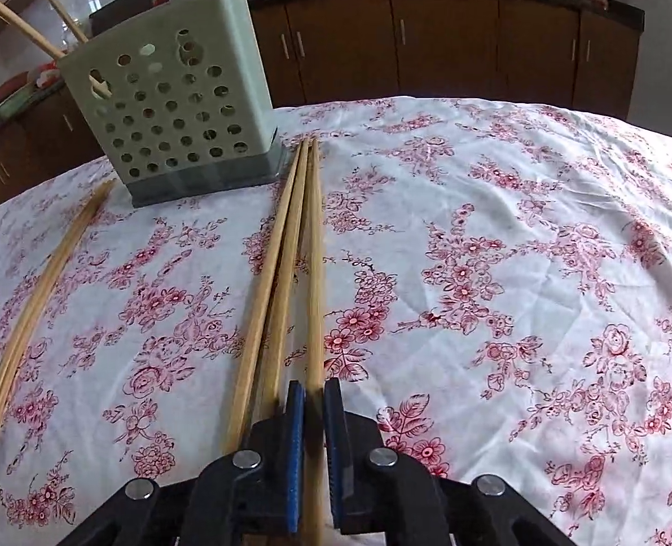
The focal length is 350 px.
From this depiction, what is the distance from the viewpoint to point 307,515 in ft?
0.303

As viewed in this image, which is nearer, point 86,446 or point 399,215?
point 86,446

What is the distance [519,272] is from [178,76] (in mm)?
216

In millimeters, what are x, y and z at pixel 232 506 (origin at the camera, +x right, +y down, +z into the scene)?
(-21, 48, 57)

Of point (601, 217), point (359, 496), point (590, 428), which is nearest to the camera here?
point (359, 496)

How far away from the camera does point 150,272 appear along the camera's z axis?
18.5cm

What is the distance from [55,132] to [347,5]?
1476 mm

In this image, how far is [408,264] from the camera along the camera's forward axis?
164 mm

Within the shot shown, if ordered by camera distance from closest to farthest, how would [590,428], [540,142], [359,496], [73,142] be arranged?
[359,496]
[590,428]
[540,142]
[73,142]

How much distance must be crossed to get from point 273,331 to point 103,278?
0.135 m

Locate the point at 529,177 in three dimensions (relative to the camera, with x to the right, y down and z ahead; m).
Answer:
(0.134, -0.068, 0.209)

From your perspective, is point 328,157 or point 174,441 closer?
point 174,441

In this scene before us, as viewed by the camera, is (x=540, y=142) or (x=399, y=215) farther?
(x=540, y=142)

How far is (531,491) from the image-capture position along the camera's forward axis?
8.7 centimetres

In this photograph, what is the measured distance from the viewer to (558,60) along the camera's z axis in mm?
989

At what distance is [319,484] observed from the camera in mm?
100

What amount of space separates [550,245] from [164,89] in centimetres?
24.0

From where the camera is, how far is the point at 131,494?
0.056 m

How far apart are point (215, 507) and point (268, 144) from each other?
0.693ft

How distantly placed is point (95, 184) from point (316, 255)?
288 millimetres

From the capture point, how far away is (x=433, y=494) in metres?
0.061

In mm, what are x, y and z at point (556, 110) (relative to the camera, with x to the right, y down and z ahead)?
(239, -180, 291)

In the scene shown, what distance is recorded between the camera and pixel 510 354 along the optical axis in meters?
0.125
